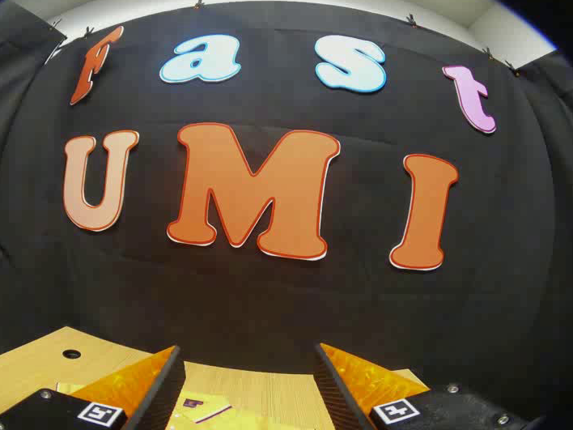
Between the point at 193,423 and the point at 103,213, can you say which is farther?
the point at 103,213

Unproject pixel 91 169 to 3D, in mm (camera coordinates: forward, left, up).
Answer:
(547, 515, 155)

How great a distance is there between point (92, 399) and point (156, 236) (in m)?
0.539

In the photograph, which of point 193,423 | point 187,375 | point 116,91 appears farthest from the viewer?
point 116,91

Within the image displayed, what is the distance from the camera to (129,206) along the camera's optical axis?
541 mm

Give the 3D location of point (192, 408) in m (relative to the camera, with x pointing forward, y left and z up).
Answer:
(0.357, 0.171, -0.443)

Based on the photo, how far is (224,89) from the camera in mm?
557

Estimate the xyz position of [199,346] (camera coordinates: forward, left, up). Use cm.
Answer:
(56.0, 21.4, -38.3)

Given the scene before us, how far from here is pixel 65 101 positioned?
56.1 cm

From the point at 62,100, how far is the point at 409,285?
1244 millimetres

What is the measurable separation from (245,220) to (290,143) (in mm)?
214

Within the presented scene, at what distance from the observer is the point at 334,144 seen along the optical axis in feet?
1.813

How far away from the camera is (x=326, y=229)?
55.1 centimetres

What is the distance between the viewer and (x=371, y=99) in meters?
0.564

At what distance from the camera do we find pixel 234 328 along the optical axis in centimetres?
55.8

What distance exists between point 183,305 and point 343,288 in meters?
0.383

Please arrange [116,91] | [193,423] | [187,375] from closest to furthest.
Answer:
[193,423], [187,375], [116,91]

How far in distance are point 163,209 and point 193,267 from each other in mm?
169

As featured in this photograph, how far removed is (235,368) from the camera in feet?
1.860

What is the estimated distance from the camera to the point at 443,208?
560 millimetres

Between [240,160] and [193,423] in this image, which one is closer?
[193,423]

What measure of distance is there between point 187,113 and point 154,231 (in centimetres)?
33.1
